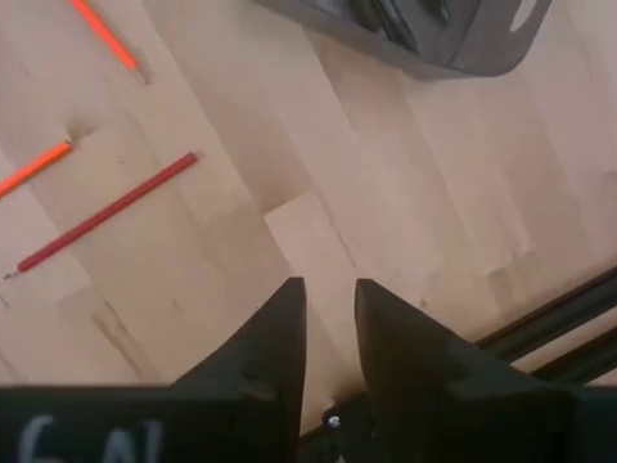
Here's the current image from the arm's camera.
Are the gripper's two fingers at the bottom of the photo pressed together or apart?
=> The two fingers are apart, with a gap between them.
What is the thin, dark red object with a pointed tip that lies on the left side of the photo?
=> It is a pencil.
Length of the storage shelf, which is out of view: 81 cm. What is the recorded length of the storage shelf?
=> The recorded length of the storage shelf is 81 cm.
what is distance between the spot at (391, 166) and the spot at (428, 180)
(in metres) Digits only.
=> 0.033
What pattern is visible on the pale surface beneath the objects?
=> Wood grain with plank-like seams
